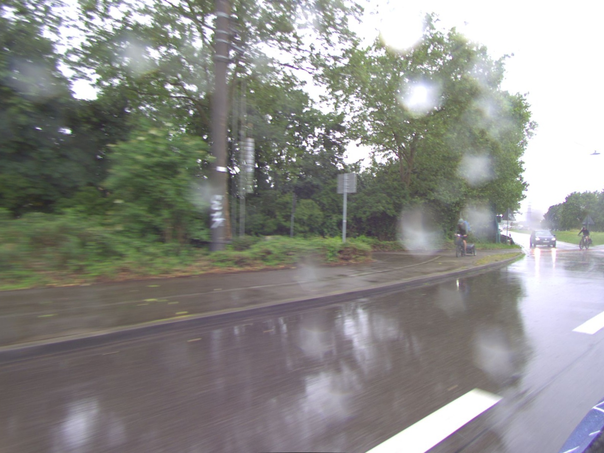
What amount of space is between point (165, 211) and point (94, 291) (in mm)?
4137

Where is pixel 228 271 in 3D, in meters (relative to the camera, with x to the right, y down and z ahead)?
(-1.96, 1.16, 10.04)

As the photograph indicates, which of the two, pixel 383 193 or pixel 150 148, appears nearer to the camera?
pixel 150 148

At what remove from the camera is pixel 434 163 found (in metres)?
26.0

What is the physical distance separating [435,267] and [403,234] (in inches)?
495

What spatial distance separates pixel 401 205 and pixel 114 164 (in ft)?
56.7

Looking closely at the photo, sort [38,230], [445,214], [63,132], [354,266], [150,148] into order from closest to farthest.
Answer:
1. [38,230]
2. [150,148]
3. [354,266]
4. [63,132]
5. [445,214]

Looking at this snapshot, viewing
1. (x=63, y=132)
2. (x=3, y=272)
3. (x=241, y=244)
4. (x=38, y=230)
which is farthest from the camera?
(x=63, y=132)

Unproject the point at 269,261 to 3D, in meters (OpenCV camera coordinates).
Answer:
(-0.98, 1.02, 11.32)

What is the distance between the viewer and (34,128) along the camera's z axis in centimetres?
1801

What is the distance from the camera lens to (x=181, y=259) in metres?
9.74

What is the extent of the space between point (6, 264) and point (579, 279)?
1436cm

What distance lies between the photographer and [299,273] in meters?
10.2

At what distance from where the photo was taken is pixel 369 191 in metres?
23.7

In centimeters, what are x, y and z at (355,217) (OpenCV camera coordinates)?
(342, -58, 2389)

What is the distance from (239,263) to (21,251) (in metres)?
5.02

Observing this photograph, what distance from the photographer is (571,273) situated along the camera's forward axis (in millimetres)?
12048

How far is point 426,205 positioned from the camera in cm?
2675

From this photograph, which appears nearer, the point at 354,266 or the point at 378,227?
the point at 354,266

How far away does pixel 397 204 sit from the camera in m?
22.9

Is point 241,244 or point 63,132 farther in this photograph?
point 63,132

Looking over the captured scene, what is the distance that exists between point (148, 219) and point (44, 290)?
323 cm

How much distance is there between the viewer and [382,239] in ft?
78.4
